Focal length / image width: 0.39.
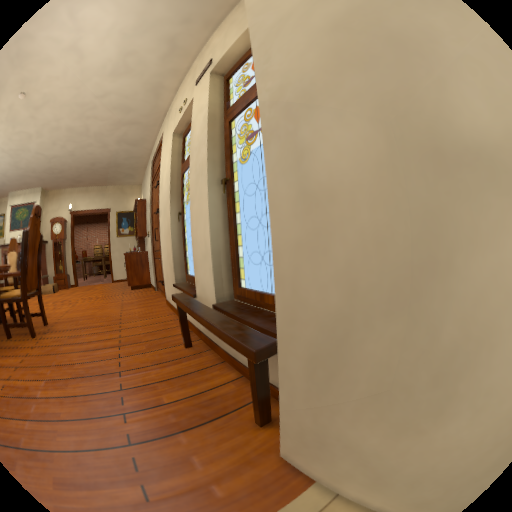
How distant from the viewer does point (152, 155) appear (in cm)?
337.5

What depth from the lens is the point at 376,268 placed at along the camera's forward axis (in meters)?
0.231

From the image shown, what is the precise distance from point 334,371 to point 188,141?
94.27 inches

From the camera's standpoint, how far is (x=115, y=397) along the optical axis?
661 mm

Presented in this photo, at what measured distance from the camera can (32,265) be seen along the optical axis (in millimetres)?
1139

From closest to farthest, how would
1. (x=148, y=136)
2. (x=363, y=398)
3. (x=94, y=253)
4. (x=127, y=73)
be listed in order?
(x=363, y=398)
(x=127, y=73)
(x=148, y=136)
(x=94, y=253)

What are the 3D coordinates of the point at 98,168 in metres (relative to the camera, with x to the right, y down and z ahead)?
(-3.899, -2.166, 3.464)

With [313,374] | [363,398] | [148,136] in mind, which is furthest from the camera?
[148,136]

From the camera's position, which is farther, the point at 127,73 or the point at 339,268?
the point at 127,73

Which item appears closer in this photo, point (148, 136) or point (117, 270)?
point (148, 136)

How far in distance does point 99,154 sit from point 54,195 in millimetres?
2793

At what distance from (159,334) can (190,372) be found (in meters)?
0.728

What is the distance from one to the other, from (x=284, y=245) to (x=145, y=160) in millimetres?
4925

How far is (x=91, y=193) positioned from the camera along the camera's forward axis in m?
4.331

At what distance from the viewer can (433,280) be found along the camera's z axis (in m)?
0.167

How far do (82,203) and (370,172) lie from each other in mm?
6812

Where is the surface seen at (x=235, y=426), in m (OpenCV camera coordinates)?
(-0.084, 0.698, 0.596)

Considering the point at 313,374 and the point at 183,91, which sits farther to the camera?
the point at 183,91

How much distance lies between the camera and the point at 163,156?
233.7 centimetres

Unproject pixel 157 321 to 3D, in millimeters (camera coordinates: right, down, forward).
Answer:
(-1069, 711, 1885)

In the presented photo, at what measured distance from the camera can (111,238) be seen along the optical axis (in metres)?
4.818

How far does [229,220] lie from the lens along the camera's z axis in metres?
1.214

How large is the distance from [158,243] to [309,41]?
328.9 centimetres
